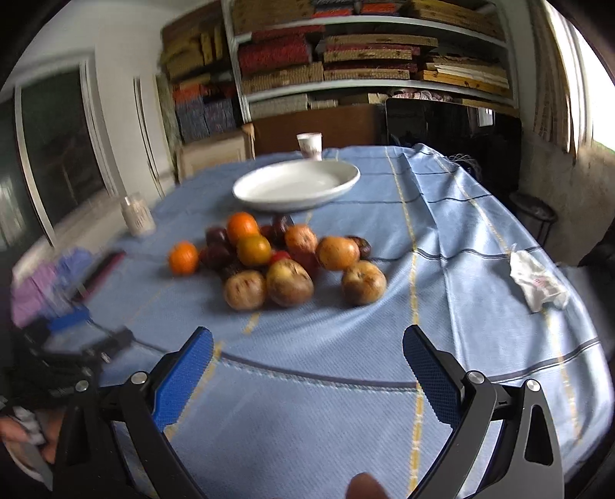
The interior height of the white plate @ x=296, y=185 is 32 mm.
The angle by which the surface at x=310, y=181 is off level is 3°.
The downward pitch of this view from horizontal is 34°.
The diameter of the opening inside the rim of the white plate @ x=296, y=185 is 246 mm.
